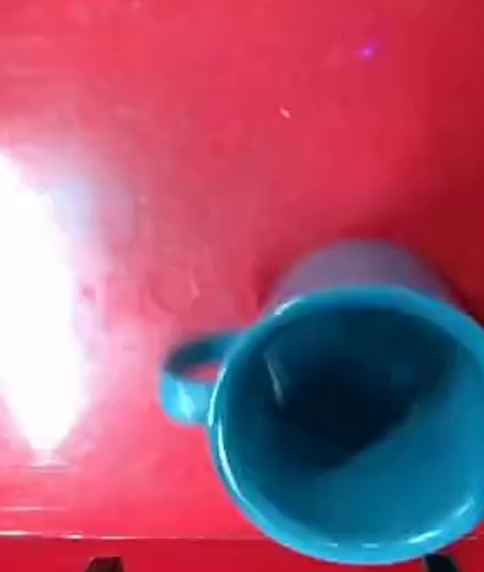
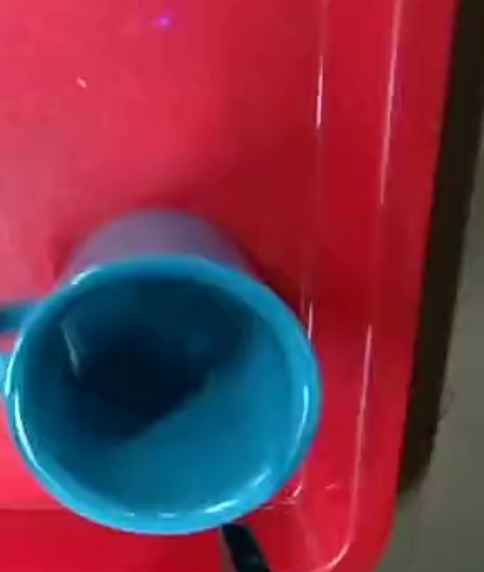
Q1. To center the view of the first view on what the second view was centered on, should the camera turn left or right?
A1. Right.

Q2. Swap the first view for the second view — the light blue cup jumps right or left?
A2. Left.

